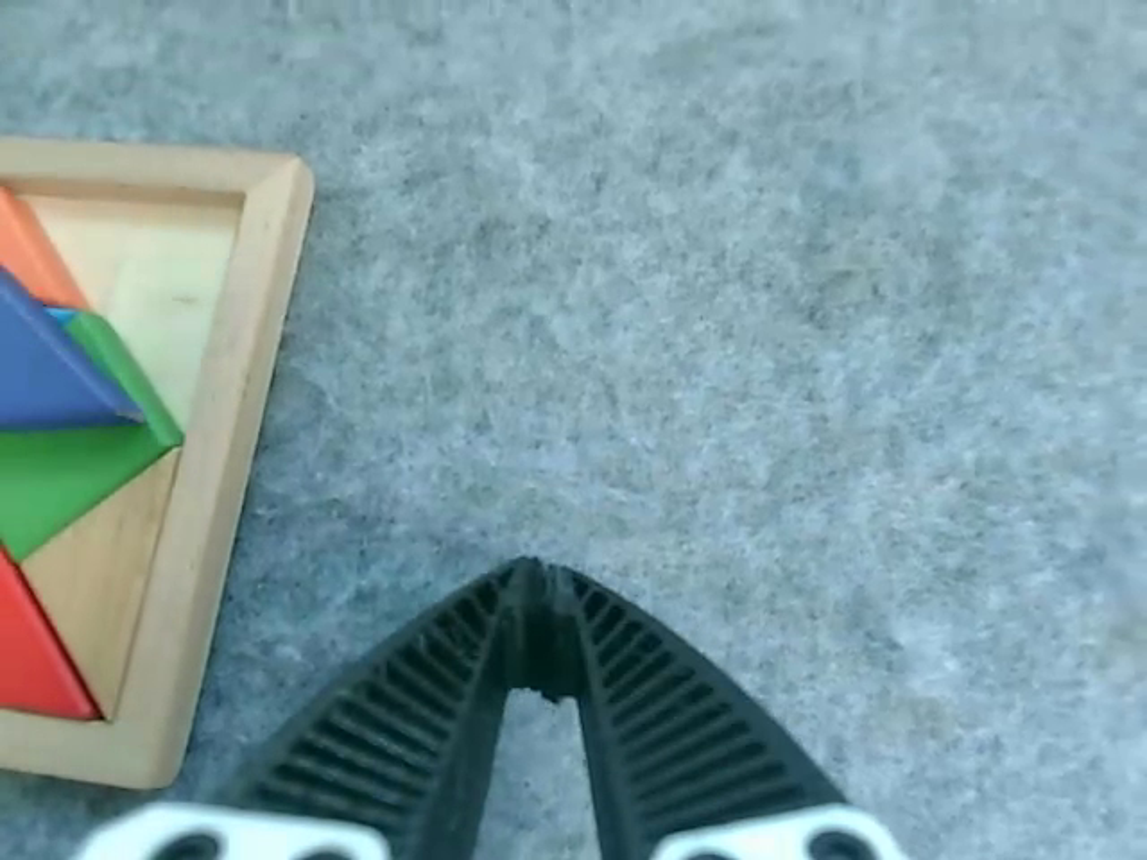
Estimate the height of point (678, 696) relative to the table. Its height is 4.6 centimetres.
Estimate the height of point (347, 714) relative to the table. Its height is 5.3 centimetres.
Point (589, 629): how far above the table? Its height is 3.6 centimetres.
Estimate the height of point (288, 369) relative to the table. Its height is 0.0 centimetres.
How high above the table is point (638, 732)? It's 5.1 centimetres up.
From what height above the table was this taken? It's 14.8 centimetres up.
